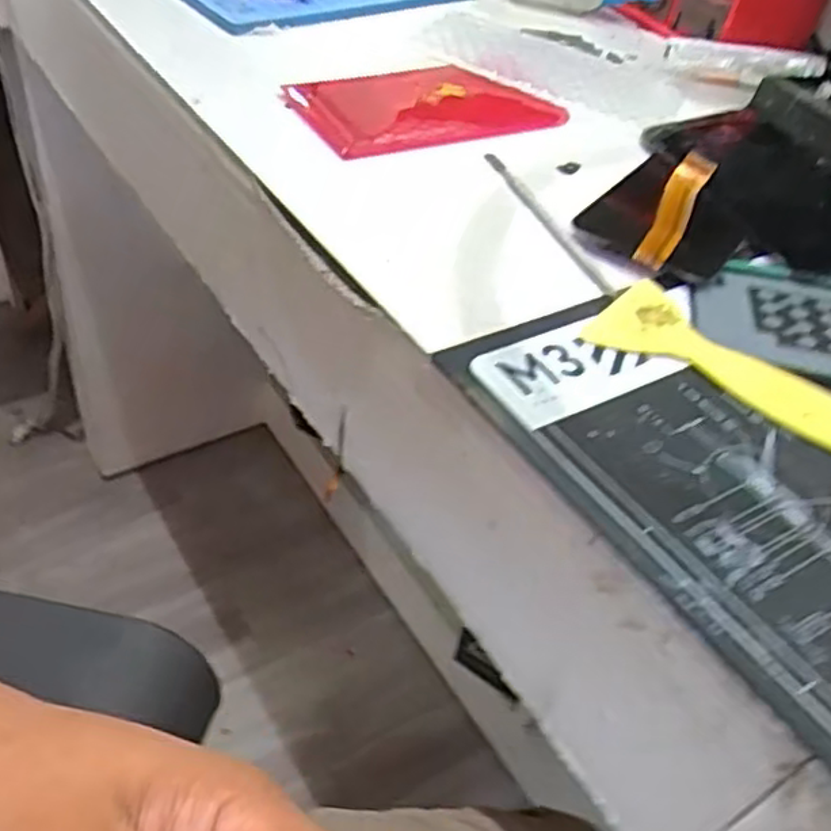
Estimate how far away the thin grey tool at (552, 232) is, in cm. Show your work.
Edge pixels: (486, 153), (613, 297)
Physical size across the line of sight: about 9.8 cm
Apparent size = sqrt((613 - 486)^2 + (297 - 153)^2) = 192 px
Focal length: about 840 px
Depth = focal length * physical size / apparent size = 840 * 9.8 / 192 = 42.9 cm
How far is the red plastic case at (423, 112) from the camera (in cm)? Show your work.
Edge pixels: (318, 138), (562, 107)
Physical size across the line of sight: about 15.1 cm
Apparent size = sqrt((562 - 318)^2 + (138 - 107)^2) = 246 px
Depth = focal length * physical size / apparent size = 840 * 15.1 / 246 = 51.6 cm
